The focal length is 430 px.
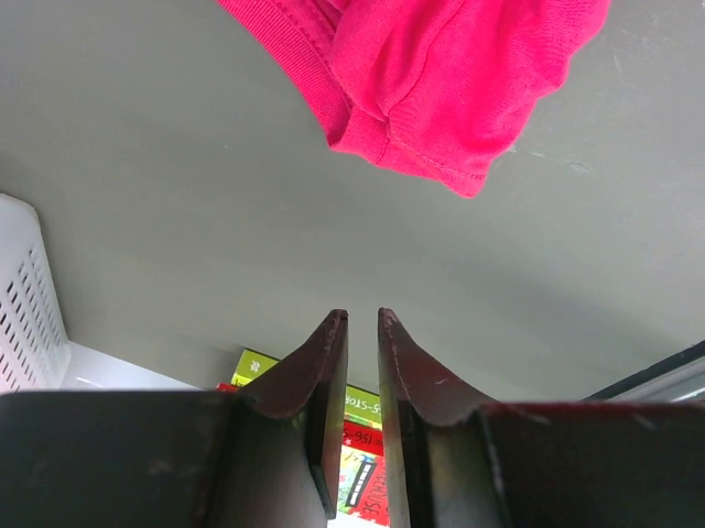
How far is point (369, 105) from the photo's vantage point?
0.482ft

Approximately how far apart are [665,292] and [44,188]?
0.34 meters

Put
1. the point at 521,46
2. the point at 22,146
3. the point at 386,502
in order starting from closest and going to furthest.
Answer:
the point at 521,46 < the point at 22,146 < the point at 386,502

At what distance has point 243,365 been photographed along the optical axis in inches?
12.53

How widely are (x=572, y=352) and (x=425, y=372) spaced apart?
214 millimetres

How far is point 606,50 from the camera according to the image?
145 millimetres

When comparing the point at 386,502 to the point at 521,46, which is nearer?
the point at 521,46

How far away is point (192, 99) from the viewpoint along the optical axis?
0.19m

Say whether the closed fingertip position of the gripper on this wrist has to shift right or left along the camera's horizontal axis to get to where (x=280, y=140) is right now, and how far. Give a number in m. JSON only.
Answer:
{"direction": "left", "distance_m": 0.036}

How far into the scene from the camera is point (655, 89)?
0.15 metres

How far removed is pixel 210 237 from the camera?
0.25 metres

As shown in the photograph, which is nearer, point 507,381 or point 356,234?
point 356,234

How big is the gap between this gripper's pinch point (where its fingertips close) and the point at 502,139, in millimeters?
82

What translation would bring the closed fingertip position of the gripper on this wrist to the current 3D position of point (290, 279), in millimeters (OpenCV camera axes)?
(-42, -10, 112)

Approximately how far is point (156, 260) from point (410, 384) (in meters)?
0.23

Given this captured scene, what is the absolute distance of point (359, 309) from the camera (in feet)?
0.89

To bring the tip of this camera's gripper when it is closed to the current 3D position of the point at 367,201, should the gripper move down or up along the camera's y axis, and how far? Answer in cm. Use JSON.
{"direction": "up", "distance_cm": 5.0}

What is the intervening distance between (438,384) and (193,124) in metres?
0.17

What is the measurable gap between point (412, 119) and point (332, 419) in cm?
10.5

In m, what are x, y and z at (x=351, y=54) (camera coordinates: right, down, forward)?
(-0.002, -0.066, 0.134)

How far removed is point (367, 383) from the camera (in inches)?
13.06

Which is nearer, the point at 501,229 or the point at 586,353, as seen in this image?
the point at 501,229

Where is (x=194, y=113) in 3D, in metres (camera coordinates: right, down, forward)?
(-0.073, -0.067, 0.191)

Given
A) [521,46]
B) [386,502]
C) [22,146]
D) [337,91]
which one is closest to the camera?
[521,46]

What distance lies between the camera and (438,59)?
0.448 feet

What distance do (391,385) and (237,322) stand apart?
24.0cm

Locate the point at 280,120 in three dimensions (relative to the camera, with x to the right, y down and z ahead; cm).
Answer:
(-3.4, -6.3, 18.6)
